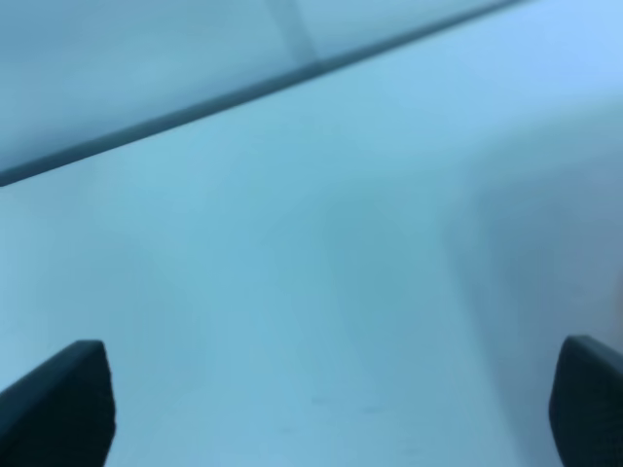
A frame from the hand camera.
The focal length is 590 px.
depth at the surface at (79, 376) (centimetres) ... 10.1
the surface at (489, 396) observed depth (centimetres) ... 37.1
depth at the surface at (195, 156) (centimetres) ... 42.2
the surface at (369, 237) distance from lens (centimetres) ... 39.5
